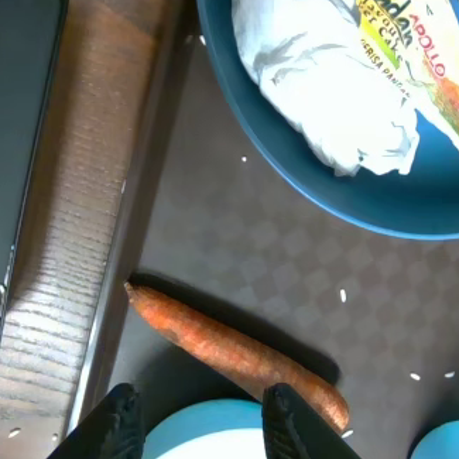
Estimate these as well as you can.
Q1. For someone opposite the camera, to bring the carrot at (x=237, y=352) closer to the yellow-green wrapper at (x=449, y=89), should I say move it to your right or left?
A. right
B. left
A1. B. left

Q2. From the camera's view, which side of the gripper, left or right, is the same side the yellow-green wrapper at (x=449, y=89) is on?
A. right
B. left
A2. A. right

